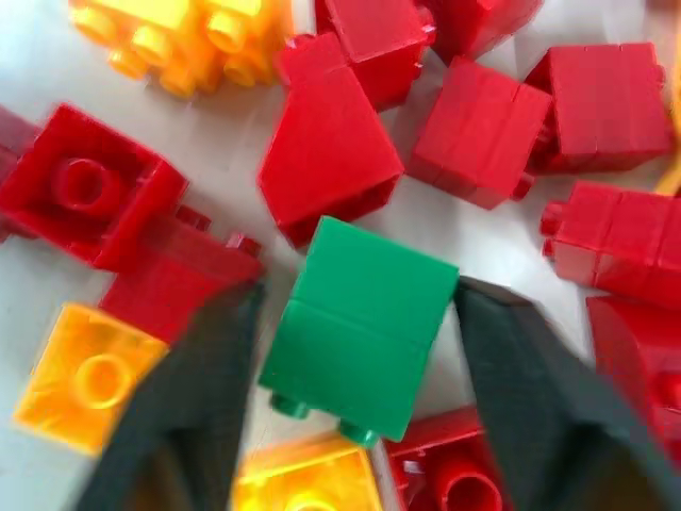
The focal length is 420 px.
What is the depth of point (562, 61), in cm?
11.2
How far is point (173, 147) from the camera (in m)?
0.126
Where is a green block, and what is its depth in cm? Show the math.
Pixel: (356, 326)
Endpoints: (328, 412), (394, 243)
Size in pixels = sqrt((394 - 328)**2 + (412 - 243)**2) = 181 px
Real size ~ 3.9 cm
Distance = focal length * real size / size in pixels = 420 * 3.9 / 181 = 9.0 cm
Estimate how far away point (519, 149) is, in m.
0.108
